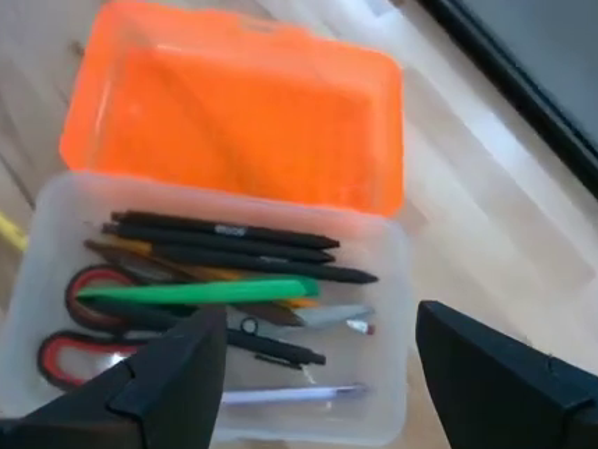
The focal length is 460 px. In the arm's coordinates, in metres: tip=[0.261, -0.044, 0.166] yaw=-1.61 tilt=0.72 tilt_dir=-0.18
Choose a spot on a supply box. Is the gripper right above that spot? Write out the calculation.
Supply box: pixel (328, 416)
Where the gripper would land: (271, 382)
Offset right in the image ≈ 0.036 m
Offset up in the image ≈ -0.020 m
Image right, in the arm's axes = (cos(yaw), sin(yaw)) = (cos(-1.61), sin(-1.61)) = (-0.039, -0.999)
Image up, in the arm's axes = (-sin(yaw), cos(yaw)) = (0.999, -0.039)
Move = offset right × image right + offset up × image up = 0.036 × (-0.039, -0.999) + (-0.020) × (0.999, -0.039) = (-0.021, -0.035) m
Target = tip + move = (0.261, -0.044) + (-0.021, -0.035) = (0.240, -0.079) m
Distance to move = √((-0.021)² + (-0.035)²) = 0.041 m
Lined up (within 0.02 m)? 0.041 ≥ 0.02, so no
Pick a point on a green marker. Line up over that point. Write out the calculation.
Green marker: pixel (195, 290)
Where the gripper would land: (271, 382)
Offset right in the image ≈ -0.047 m
Offset up in the image ≈ 0.049 m
Image right, in the arm's axes = (cos(yaw), sin(yaw)) = (cos(-1.61), sin(-1.61)) = (-0.039, -0.999)
Image up, in the arm's axes = (-sin(yaw), cos(yaw)) = (0.999, -0.039)
Move = offset right × image right + offset up × image up = -0.047 × (-0.039, -0.999) + 0.049 × (0.999, -0.039) = (0.051, 0.045) m
Target = tip + move = (0.261, -0.044) + (0.051, 0.045) = (0.312, 0.001) m
Distance to move = √(0.051² + 0.045²) = 0.068 m
Lined up before moving (within 0.02 m)? 0.068 ≥ 0.02, so no
